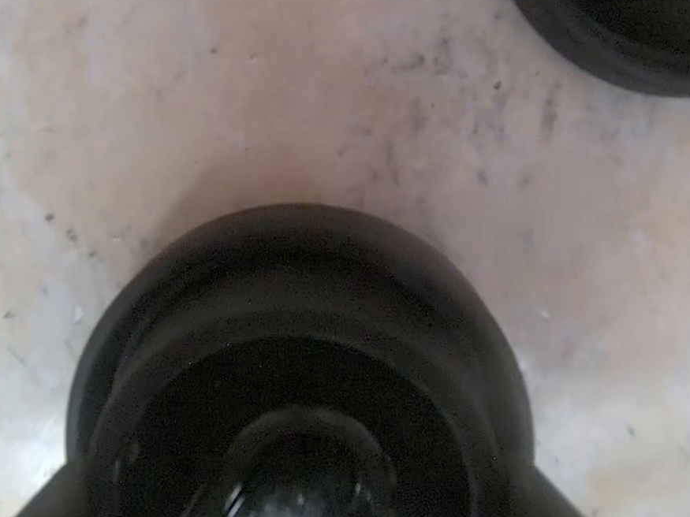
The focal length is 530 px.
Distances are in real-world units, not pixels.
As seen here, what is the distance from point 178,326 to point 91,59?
0.181 ft

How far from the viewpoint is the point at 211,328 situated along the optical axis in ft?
0.279

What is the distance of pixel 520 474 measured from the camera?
0.304ft

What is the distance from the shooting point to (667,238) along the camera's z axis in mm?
121

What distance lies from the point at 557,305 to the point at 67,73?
0.114 metres

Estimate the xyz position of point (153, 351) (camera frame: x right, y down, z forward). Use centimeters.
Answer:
(-3.2, 1.4, 8.6)

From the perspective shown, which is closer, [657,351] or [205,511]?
[205,511]

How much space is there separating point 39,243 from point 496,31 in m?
0.105

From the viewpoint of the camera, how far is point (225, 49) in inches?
4.03

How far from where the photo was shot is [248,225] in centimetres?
10.1

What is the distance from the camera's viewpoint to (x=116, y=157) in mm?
106

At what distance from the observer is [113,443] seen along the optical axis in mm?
86

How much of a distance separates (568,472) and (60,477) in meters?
0.109

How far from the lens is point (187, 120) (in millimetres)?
105

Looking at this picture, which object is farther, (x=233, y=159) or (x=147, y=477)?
(x=233, y=159)

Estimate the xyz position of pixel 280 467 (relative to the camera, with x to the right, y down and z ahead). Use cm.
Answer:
(-1.1, 3.2, 9.1)
